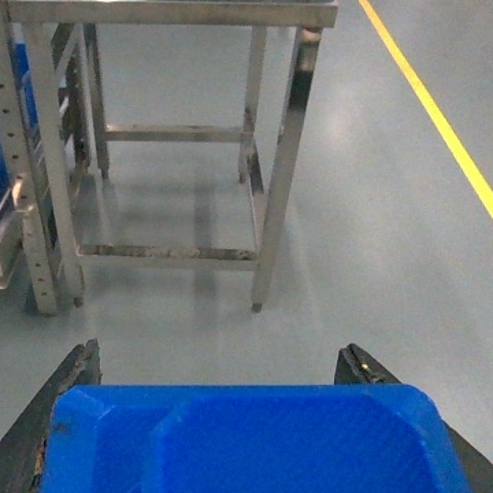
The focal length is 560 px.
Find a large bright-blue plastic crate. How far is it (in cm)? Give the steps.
Location: (341, 473)
Edge pixels: (44, 473), (462, 473)
Apparent size = 462 - 44 = 418 px
Real size ≈ 4.9 cm
Distance = focal length * real size / apparent size = 560 * 4.9 / 418 = 6.6 cm
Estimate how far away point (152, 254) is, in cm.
131.3
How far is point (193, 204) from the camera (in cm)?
178.1
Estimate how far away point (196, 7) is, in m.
0.90
